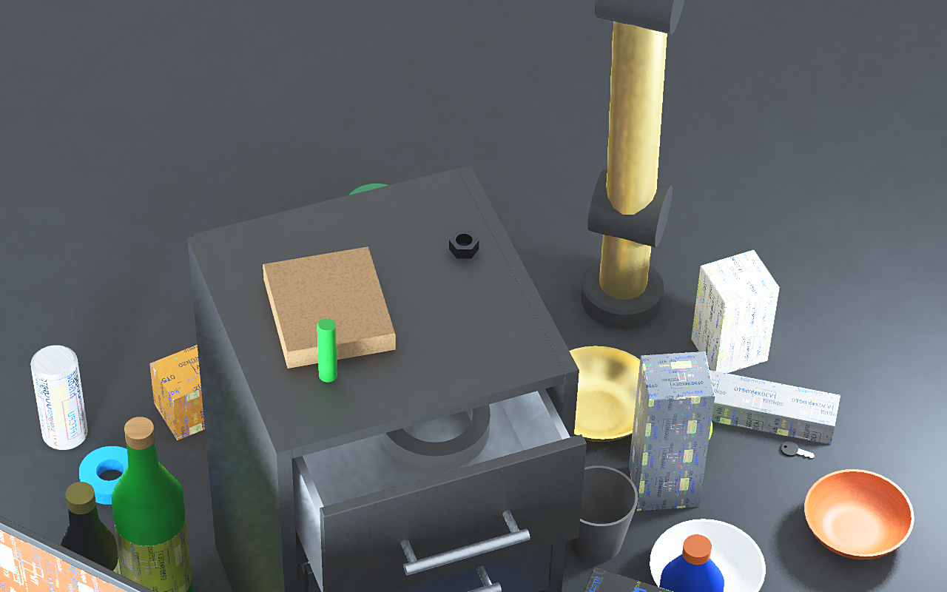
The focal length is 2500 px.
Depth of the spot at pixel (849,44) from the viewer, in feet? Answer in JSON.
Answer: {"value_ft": 11.3}
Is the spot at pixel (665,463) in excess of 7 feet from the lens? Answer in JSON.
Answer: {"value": true}
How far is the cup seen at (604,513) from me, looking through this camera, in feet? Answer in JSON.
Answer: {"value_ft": 9.4}
